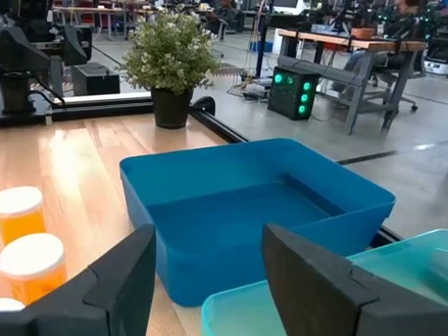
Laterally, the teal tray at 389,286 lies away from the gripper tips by 3.1 centimetres right.
